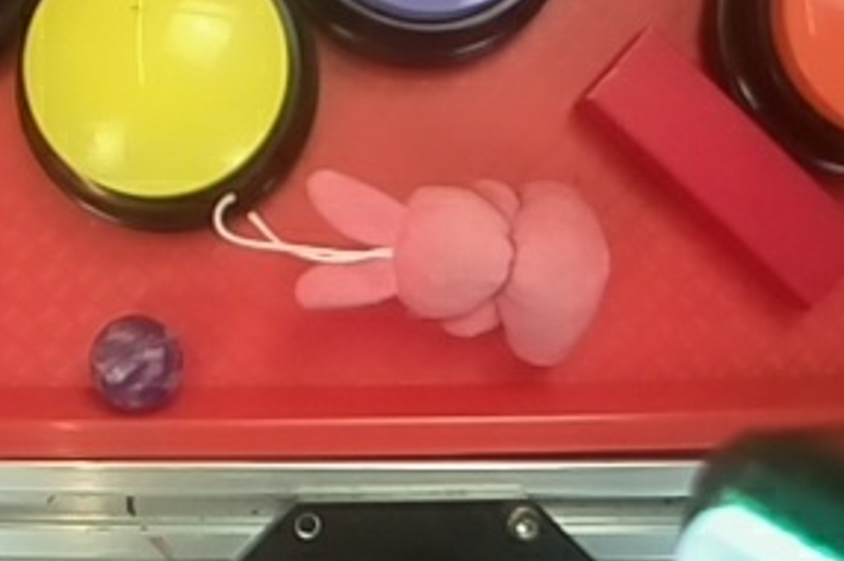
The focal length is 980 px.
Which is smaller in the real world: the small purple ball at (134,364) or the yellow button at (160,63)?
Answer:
The small purple ball
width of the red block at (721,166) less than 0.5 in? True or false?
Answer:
False
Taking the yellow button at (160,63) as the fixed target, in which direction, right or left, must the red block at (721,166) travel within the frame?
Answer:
Left
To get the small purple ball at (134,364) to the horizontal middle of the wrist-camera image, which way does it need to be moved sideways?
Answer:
Right
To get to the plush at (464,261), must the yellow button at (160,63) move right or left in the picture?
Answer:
Right
